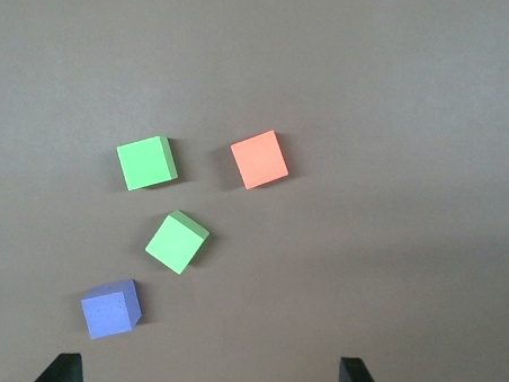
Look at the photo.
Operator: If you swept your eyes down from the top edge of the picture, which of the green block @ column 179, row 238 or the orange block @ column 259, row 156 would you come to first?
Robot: The orange block
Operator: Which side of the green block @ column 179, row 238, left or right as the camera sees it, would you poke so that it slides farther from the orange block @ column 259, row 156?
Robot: Right
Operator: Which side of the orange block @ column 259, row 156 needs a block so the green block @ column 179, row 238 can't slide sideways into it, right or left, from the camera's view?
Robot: Left
